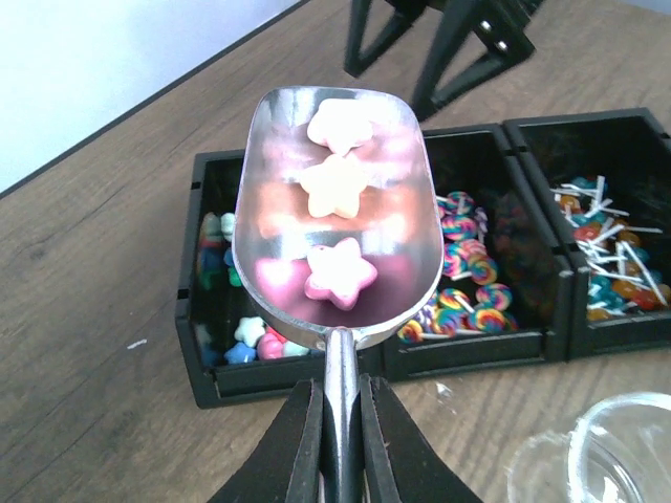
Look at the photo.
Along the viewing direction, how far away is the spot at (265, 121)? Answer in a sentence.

The spot at (265, 121) appears at a camera distance of 13.9 cm.

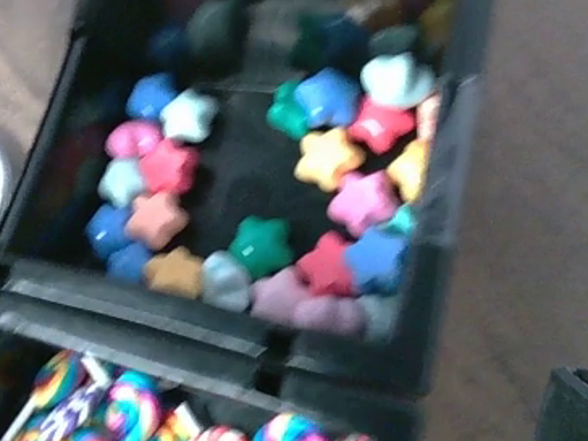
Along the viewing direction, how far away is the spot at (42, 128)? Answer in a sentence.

The spot at (42, 128) appears at a camera distance of 25.1 cm.

